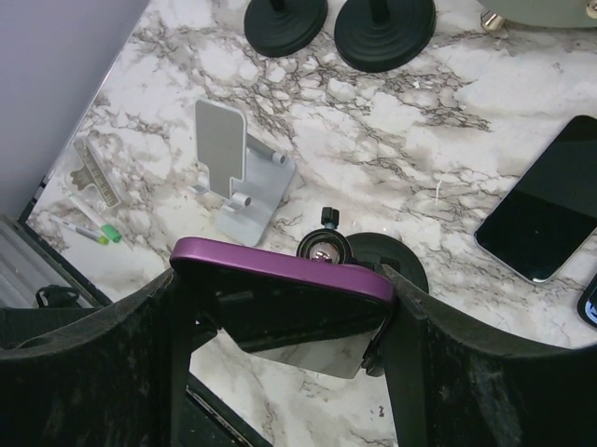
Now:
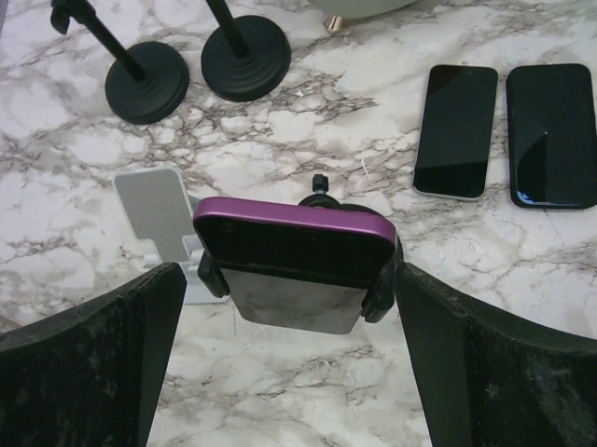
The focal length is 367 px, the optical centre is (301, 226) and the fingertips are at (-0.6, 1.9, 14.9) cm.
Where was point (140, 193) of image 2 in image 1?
[211, 124]
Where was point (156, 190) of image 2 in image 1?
[223, 128]
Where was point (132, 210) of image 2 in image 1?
[201, 136]
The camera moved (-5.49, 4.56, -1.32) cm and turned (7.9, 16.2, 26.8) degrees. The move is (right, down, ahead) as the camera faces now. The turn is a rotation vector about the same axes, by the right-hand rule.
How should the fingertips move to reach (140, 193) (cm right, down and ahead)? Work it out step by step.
In image 1: (211, 124)
Lens distortion: small
Without the rotation = (211, 124) rotated by (-7.9, -16.2, -26.8) degrees = (66, 248)
Shift in x = 66 - 140 = -74 px
Pixels from centre = 66 - 301 = -235 px
Depth = (focal length · move right - pixels from centre · move ahead) / shift = (367 · (-5.49) - (-235) · (-1.32)) / (-74) = (-2014.83 - 310.2) / (-74) = -2325.03 / (-74) = 31.4 cm
Right of the camera = (x - centre x) · depth / focal length = (140 - 301) · 31.4 / 367 = -13.8 cm
Down from the camera = (y - centre y) · depth / focal length = (193 - 226) · 31.4 / 367 = -2.8 cm
From the fingertips = (right, down, depth) - fingertips = (-13.8, -2.8, 31.4) - (-0.6, 1.9, 14.9) = (-13.2, -4.7, 16.5) cm
Between the fingers? no
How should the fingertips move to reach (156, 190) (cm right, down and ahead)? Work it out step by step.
In image 1: (223, 128)
Lens distortion: small
Without the rotation = (223, 128) rotated by (-7.9, -16.2, -26.8) degrees = (82, 246)
Shift in x = 82 - 156 = -74 px
Pixels from centre = 82 - 301 = -219 px
Depth = (focal length · move right - pixels from centre · move ahead) / shift = (367 · (-5.49) - (-219) · (-1.32)) / (-74) = (-2014.83 - 289.08) / (-74) = -2303.91 / (-74) = 31.1 cm
Right of the camera = (x - centre x) · depth / focal length = (156 - 301) · 31.1 / 367 = -12.3 cm
Down from the camera = (y - centre y) · depth / focal length = (190 - 226) · 31.1 / 367 = -3.1 cm
From the fingertips = (right, down, depth) - fingertips = (-12.3, -3.1, 31.1) - (-0.6, 1.9, 14.9) = (-11.7, -5.0, 16.2) cm
Between the fingers? no
